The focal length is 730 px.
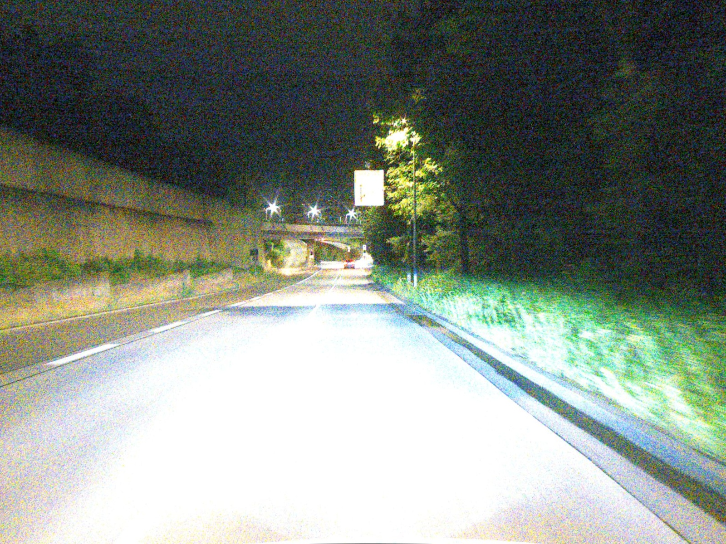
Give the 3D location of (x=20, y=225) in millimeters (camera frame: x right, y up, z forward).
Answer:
(-12228, 1593, 26220)

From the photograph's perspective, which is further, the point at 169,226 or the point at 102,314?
the point at 169,226

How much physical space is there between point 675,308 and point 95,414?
8119mm

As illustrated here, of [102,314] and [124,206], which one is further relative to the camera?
[124,206]

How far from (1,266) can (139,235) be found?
20.3 meters

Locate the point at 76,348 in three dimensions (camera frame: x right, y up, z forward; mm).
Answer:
(-5477, -1388, 14040)

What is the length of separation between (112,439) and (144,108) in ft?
229

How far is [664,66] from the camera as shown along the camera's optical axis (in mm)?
8349

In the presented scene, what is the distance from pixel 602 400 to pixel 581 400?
1.47ft

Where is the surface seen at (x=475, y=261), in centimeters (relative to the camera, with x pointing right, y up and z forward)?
(492, 42, 3208)

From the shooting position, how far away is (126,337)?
16406mm

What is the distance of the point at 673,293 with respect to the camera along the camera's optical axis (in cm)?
1039

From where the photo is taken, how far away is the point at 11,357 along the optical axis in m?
12.6

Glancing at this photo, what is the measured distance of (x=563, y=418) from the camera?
7.69 meters

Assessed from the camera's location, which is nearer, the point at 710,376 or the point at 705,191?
the point at 710,376

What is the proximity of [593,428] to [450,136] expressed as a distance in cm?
1210

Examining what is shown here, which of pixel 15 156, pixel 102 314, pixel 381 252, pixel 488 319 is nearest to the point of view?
pixel 488 319

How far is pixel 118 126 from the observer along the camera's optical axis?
229 feet

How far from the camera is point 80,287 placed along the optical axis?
25.7 meters

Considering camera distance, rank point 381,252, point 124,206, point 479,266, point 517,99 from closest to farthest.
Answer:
point 517,99, point 479,266, point 124,206, point 381,252

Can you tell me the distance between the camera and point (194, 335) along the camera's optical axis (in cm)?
1674

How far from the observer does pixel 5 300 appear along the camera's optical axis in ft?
67.2

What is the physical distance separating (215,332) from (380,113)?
673 inches
